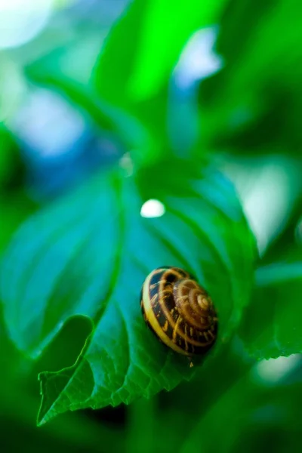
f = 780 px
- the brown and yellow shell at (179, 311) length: 2.2 cm
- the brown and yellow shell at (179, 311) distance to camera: 18.3 cm
